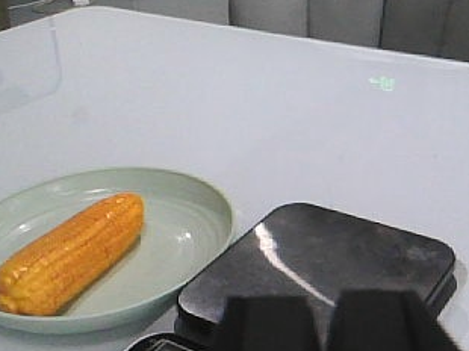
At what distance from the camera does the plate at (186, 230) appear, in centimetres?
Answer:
Approximately 56.4 cm.
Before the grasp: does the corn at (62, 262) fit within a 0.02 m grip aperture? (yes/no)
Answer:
No
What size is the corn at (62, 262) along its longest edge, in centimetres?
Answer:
Probably 12.6 cm.
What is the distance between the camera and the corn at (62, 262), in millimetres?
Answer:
Depth: 478 mm.
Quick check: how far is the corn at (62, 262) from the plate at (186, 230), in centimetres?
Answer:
Somewhere around 10.9 cm.
